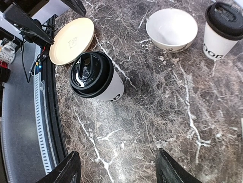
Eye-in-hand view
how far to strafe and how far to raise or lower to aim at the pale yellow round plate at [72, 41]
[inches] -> 6.6 inches left, then 2.6 inches up.
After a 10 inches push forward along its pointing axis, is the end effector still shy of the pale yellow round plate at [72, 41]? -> Yes.
